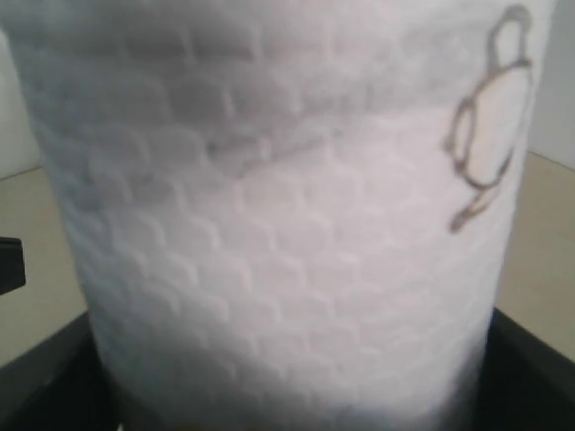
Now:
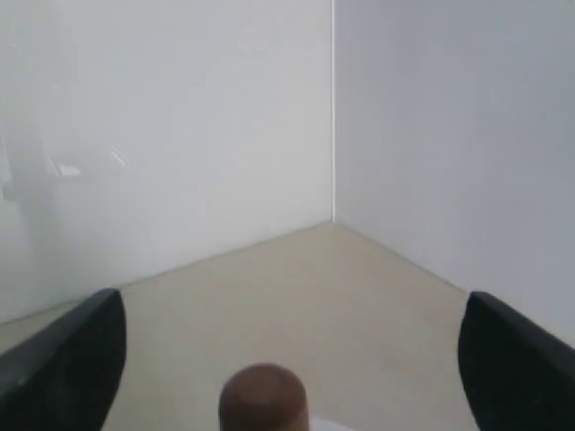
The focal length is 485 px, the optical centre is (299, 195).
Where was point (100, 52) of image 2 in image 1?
out of view
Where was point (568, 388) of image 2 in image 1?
on the gripper
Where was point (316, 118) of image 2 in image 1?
out of view
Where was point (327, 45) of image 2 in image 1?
out of view
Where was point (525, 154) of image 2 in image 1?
out of view
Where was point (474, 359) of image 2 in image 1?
on the gripper
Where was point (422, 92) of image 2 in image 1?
out of view
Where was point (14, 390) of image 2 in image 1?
on the gripper
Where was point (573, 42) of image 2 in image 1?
out of view
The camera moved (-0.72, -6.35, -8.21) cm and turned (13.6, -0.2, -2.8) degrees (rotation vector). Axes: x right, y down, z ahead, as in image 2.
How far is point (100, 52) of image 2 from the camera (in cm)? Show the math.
In image 1: out of view, so can't triangulate
Depth ≈ 67.2 cm
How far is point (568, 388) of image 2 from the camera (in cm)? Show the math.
In image 1: it moves with the camera, so can't triangulate
Depth ≈ 7.8 cm
